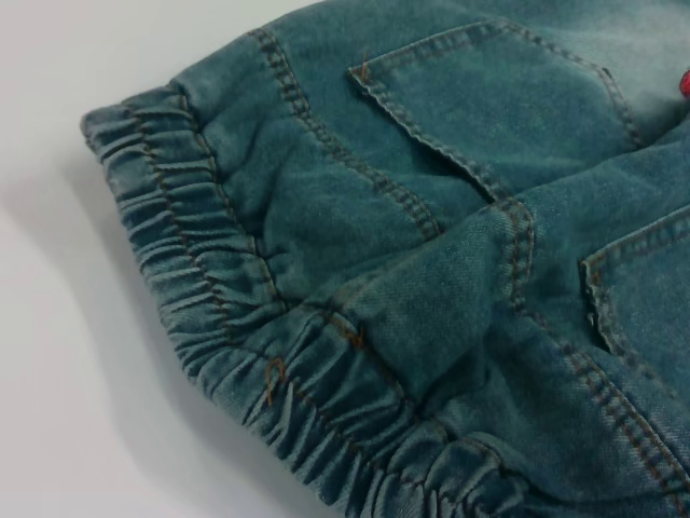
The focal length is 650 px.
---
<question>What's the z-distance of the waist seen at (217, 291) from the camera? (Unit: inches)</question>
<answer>10 inches</answer>
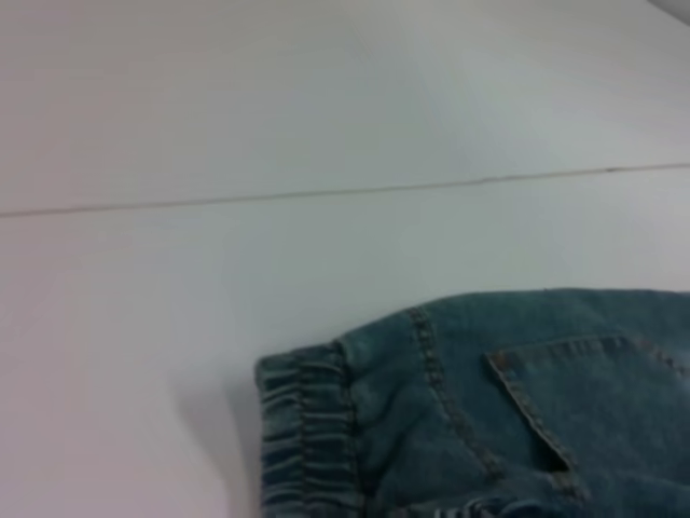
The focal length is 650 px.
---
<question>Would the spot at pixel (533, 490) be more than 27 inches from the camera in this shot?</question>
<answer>no</answer>
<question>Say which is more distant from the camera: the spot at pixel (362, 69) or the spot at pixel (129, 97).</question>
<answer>the spot at pixel (362, 69)</answer>
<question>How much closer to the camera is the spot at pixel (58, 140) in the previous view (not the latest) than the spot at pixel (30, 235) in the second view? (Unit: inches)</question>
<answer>2 inches</answer>
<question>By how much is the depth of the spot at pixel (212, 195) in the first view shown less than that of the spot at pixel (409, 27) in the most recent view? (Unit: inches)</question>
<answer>16 inches</answer>
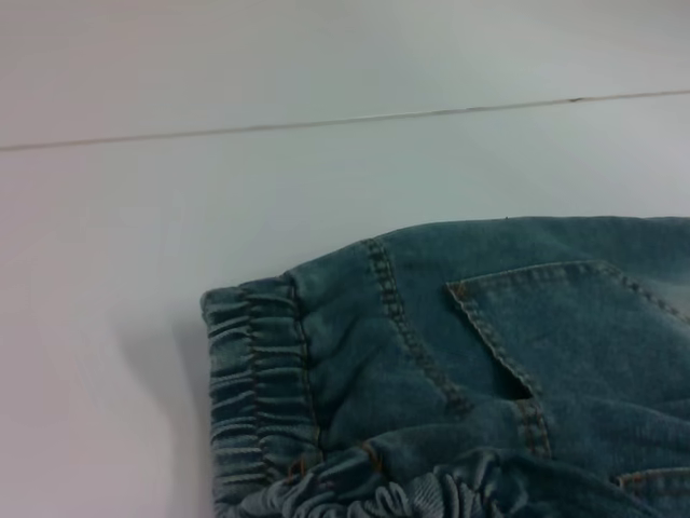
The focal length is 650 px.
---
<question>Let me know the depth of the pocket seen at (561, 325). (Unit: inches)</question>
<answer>13 inches</answer>
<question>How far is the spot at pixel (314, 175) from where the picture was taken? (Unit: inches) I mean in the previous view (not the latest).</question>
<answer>17 inches</answer>
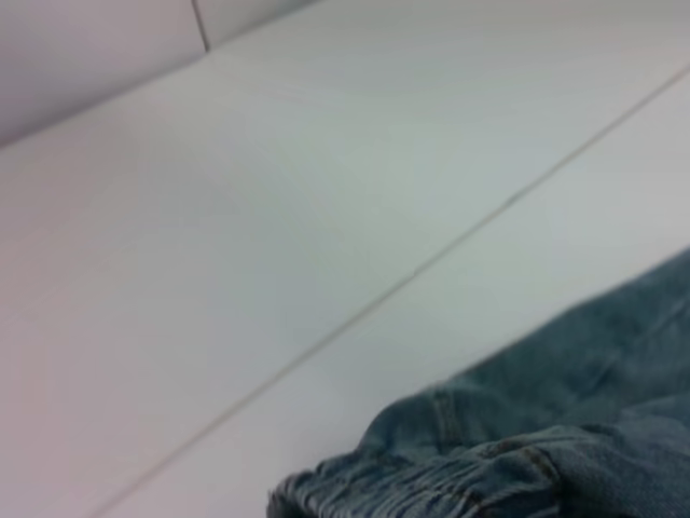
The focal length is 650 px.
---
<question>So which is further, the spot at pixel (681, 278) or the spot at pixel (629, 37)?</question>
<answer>the spot at pixel (629, 37)</answer>
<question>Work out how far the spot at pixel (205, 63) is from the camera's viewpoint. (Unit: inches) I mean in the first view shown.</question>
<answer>12 inches</answer>
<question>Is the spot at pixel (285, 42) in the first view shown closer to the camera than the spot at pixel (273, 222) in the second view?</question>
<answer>yes</answer>
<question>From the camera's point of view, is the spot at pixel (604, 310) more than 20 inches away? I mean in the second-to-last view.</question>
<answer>no</answer>
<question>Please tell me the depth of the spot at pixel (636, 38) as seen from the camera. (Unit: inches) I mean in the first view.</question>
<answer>15 inches</answer>
